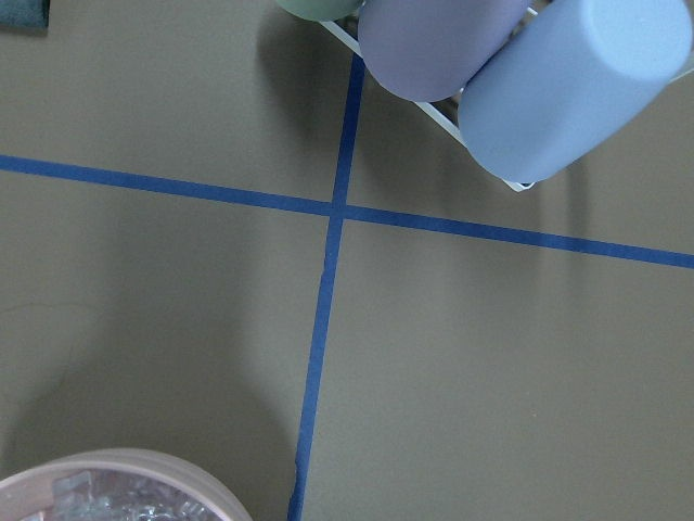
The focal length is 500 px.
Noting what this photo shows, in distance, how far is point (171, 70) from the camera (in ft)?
1.145

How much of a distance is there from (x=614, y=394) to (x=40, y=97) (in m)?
0.461

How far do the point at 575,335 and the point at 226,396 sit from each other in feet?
0.842

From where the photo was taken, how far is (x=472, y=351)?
36.4cm

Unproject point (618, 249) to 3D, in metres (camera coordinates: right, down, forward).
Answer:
(0.201, -0.007, 0.372)

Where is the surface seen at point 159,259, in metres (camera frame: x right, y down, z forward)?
(-0.131, 0.001, 0.349)

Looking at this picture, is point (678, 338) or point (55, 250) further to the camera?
point (678, 338)

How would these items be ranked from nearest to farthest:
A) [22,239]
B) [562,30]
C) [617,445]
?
[562,30], [22,239], [617,445]

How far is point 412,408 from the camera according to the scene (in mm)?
361

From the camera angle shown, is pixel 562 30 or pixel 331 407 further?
pixel 331 407

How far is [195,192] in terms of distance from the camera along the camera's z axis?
13.79 inches

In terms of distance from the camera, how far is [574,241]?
1.213 feet

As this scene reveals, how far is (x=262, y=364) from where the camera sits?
354 millimetres

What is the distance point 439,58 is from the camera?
0.258 metres

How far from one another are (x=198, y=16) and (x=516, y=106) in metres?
0.233

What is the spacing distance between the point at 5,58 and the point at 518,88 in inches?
13.25

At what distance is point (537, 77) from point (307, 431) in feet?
0.878

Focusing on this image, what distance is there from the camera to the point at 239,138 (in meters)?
0.352

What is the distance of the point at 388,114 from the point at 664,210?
0.716ft

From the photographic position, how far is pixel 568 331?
36.9 cm

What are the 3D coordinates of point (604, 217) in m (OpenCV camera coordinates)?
(0.190, -0.031, 0.371)

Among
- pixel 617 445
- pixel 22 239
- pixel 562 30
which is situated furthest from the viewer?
pixel 617 445
